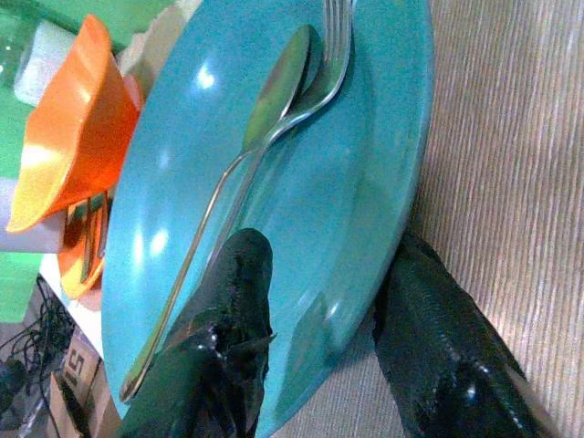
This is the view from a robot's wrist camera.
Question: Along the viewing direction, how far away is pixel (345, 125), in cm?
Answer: ~13.0 cm

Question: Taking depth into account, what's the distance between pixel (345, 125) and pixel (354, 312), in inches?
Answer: ~2.8 in

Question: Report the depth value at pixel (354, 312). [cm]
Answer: ~8.1 cm

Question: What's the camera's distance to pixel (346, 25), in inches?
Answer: ~5.0 in

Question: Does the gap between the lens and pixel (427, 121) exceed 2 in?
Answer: yes

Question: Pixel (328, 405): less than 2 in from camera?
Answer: no

